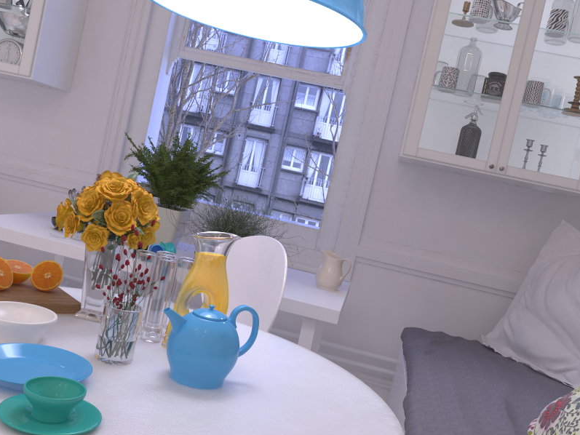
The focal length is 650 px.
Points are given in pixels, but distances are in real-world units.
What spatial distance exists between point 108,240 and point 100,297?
13cm

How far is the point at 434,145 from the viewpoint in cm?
282

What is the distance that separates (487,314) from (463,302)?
0.43 ft

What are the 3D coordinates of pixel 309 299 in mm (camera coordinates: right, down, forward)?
(72, 301, 2382)

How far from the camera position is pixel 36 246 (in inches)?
96.3

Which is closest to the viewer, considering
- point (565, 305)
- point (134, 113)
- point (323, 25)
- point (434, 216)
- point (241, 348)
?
point (241, 348)

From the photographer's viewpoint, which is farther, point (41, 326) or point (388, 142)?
point (388, 142)

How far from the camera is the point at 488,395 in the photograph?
2.13 m

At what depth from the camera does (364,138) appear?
3259mm

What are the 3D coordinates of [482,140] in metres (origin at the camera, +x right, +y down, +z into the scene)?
(0.83, -0.33, 2.80)

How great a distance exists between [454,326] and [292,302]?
125 centimetres

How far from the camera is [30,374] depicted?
108 centimetres

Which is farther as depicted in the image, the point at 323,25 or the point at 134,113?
the point at 134,113

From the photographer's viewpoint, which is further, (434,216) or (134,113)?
(134,113)

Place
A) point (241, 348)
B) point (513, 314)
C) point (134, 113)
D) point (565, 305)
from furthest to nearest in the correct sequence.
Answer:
point (134, 113)
point (513, 314)
point (565, 305)
point (241, 348)

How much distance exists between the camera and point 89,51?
3.45 meters

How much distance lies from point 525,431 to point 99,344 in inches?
49.3

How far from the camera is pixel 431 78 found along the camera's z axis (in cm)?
282

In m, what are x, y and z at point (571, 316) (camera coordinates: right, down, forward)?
(1.14, 0.40, 2.63)

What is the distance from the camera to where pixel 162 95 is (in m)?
3.56

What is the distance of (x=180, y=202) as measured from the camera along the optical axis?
2.85 m

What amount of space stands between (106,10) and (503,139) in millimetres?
2154

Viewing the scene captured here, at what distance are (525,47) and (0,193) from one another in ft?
9.18
